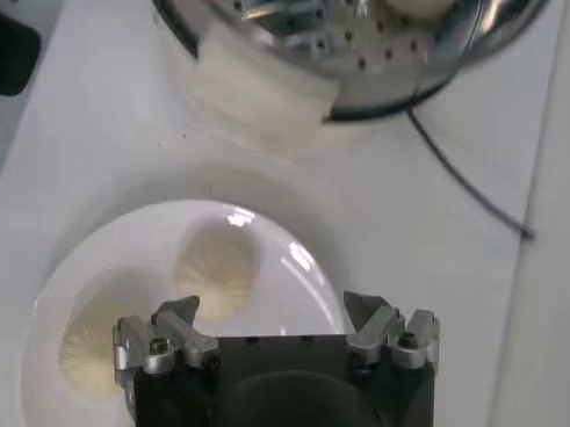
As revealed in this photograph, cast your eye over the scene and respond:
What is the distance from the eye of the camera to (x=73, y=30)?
1.296 ft

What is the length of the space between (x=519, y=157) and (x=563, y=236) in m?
0.118

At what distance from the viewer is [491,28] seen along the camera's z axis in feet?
0.871

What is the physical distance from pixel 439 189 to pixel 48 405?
483mm

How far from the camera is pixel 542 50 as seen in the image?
1.759ft

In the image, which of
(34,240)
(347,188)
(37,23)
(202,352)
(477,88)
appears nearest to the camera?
(202,352)

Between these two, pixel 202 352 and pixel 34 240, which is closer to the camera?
pixel 202 352

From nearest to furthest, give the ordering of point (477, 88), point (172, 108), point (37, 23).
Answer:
point (172, 108)
point (477, 88)
point (37, 23)

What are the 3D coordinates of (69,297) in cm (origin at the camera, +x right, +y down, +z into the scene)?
(-20.8, 8.1, 35.3)

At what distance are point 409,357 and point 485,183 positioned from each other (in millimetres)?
412

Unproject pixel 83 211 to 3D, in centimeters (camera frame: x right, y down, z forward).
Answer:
(-20.7, -0.2, 37.9)

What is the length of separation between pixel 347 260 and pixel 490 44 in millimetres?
259

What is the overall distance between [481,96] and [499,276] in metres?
0.231

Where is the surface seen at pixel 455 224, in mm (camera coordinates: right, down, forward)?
(210, 14, 483)

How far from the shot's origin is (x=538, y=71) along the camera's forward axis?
53.2 cm

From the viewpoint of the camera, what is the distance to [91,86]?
0.394 meters

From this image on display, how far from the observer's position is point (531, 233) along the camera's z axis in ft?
1.653

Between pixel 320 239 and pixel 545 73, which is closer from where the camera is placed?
pixel 320 239

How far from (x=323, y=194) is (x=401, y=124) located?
0.444 ft

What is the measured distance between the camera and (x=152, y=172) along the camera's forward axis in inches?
15.77

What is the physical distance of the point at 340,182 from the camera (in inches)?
17.79

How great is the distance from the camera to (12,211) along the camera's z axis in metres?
0.362

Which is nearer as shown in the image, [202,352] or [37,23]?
[202,352]
